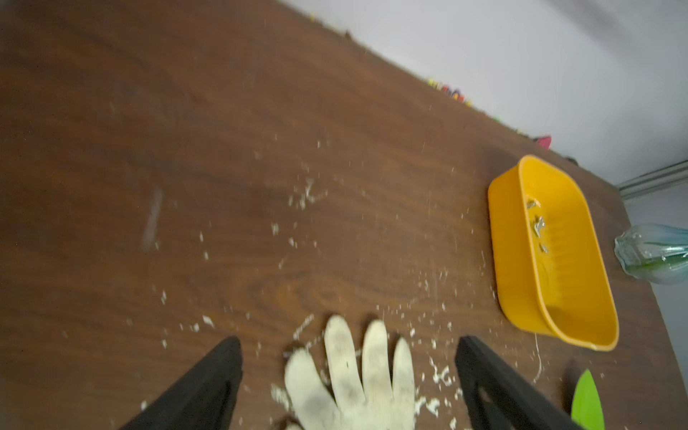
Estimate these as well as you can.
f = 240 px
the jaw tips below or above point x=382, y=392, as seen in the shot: above
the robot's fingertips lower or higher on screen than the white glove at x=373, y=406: higher
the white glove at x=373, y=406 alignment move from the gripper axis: 3 cm to the right / 17 cm down
